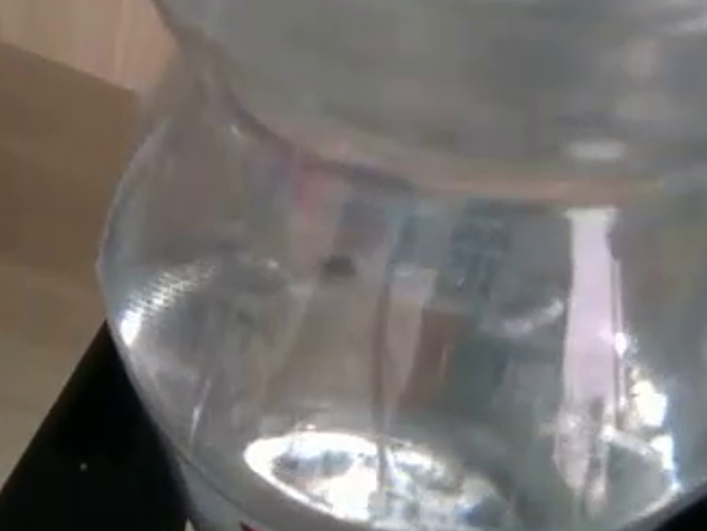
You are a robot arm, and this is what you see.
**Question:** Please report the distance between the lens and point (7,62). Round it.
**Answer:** About 55 cm.

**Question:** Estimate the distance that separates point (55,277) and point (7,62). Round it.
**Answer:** About 20 cm.

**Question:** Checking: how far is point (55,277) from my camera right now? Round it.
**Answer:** About 48 cm.

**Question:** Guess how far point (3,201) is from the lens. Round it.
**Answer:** About 49 cm.

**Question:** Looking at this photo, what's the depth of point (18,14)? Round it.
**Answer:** About 52 cm.

